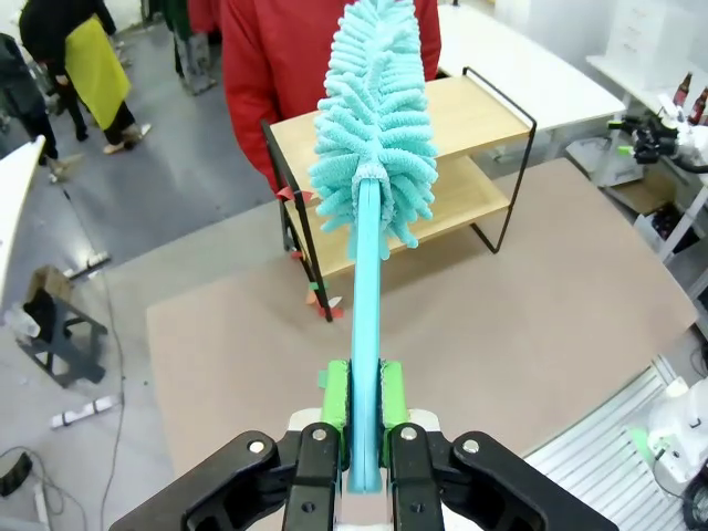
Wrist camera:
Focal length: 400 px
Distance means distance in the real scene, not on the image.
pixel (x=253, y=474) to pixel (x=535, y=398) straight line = 711 mm
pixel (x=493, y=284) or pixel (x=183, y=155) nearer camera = pixel (x=493, y=284)
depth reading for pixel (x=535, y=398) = 681 mm
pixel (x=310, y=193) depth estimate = 531 mm
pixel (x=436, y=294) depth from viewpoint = 823 mm
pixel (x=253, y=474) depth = 91 mm
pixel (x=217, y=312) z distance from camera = 825 mm
